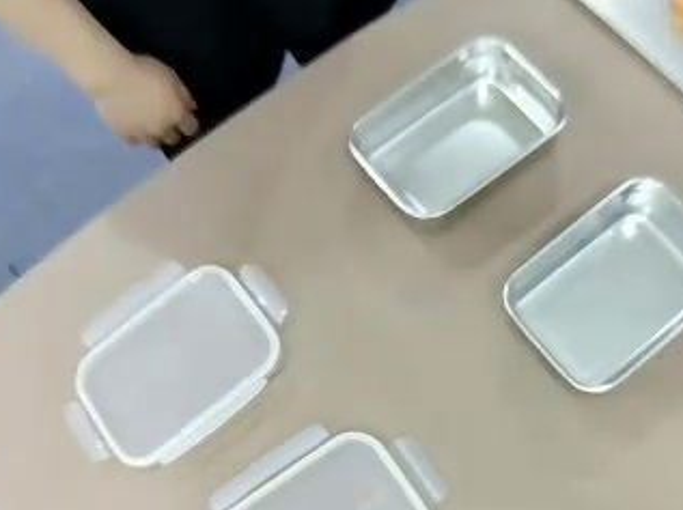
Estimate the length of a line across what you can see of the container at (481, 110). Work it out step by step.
Real size ≈ 19.1 cm
Edge pixels: (378, 186), (538, 70)
Apparent size = sqrt((538 - 378)^2 + (186 - 70)^2) = 198 px
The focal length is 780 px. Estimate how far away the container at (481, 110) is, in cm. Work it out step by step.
Distance = focal length * real size / apparent size = 780 * 19.1 / 198 = 75.2 cm
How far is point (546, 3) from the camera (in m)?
0.776
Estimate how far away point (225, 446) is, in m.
0.687
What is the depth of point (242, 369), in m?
0.700
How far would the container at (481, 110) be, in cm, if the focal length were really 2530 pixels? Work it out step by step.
Distance = focal length * real size / apparent size = 2530 * 19.1 / 198 = 244.1 cm
